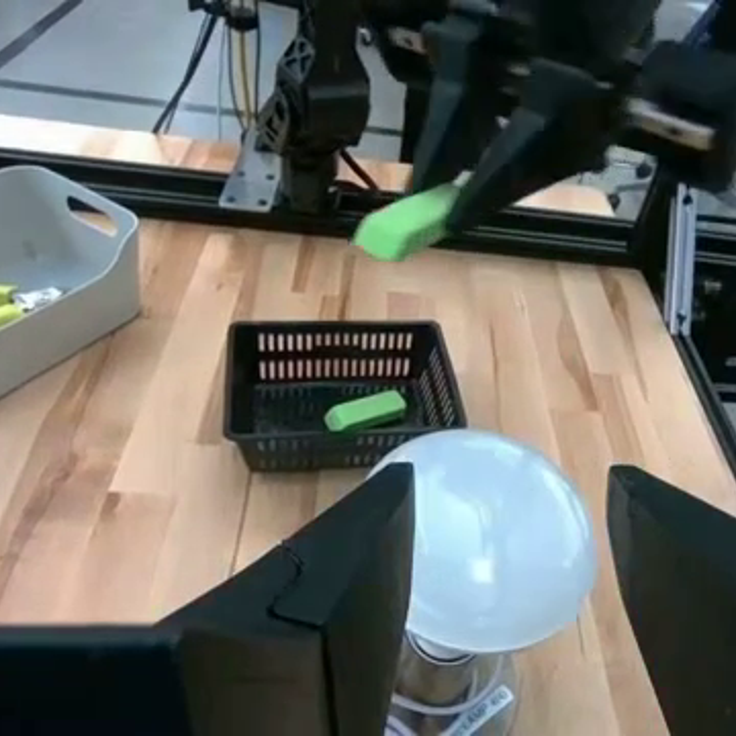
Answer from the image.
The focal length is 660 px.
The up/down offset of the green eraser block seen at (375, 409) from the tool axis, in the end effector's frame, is 5.1 in down.
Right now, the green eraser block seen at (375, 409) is 14.6 in from the gripper tips.
